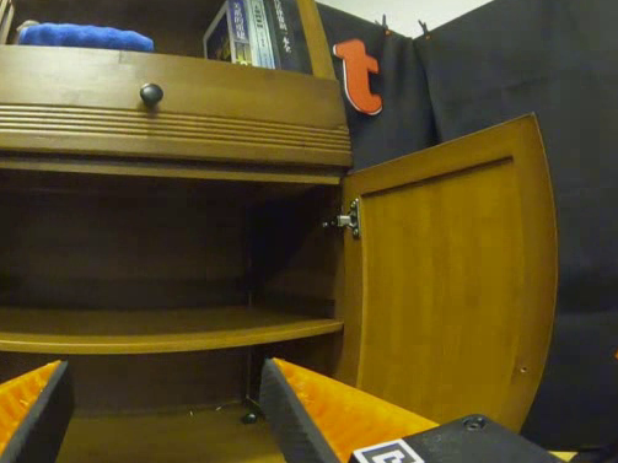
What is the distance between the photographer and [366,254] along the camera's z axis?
18.85 inches

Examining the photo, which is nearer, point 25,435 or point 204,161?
point 25,435

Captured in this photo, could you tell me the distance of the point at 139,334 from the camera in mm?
416

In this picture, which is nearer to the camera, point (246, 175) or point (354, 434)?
point (354, 434)

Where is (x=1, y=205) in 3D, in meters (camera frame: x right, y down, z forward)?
(-0.516, -0.038, 0.518)

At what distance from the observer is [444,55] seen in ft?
3.774

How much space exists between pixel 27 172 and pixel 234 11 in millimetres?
509

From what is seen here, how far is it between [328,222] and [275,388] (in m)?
0.412

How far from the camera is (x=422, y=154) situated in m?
0.409

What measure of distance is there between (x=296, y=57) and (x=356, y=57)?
53.7 centimetres

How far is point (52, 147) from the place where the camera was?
1.028 feet

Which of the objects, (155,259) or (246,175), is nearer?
(246,175)

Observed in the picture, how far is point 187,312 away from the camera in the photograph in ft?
1.982

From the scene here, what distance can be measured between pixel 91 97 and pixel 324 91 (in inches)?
12.11

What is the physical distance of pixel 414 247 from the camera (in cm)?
41.7

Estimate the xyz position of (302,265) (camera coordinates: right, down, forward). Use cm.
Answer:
(-0.8, 5.9, 60.6)

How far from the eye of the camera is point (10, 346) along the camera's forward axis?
0.978 feet
